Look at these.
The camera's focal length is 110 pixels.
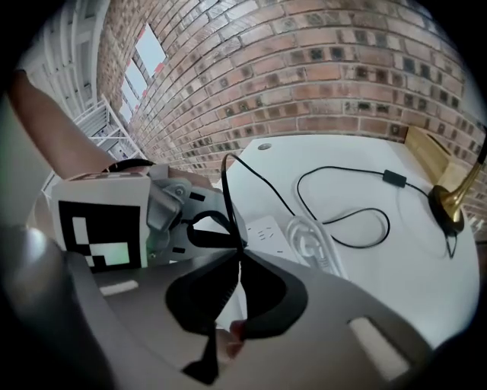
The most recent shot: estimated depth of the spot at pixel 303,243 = 14.6 cm
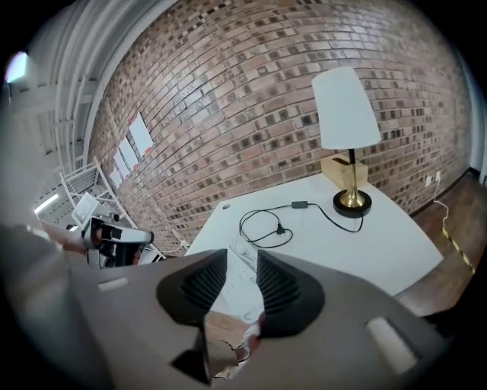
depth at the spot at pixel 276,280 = 7.4 cm
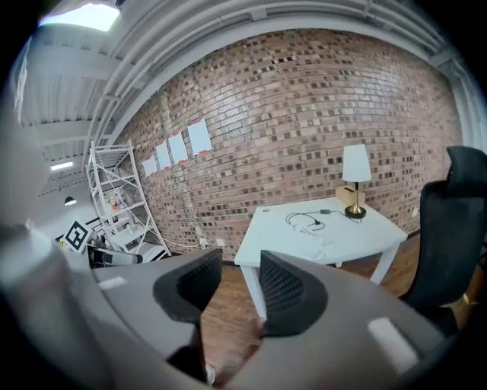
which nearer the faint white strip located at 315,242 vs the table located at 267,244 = the faint white strip
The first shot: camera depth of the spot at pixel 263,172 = 33.4 cm
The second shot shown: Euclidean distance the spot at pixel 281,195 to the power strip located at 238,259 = 36.0 cm
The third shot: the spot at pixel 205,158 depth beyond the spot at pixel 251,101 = 24.8 cm
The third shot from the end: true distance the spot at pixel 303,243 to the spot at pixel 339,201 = 12.9 cm
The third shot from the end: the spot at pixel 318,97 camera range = 28.0 cm
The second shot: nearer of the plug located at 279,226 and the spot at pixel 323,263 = the spot at pixel 323,263
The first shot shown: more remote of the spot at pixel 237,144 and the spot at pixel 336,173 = the spot at pixel 237,144
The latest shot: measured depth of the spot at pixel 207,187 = 109.5 cm
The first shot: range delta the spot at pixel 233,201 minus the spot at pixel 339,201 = 10.6 cm
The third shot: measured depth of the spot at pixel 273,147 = 83.6 cm
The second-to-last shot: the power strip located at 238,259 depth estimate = 32.0 cm
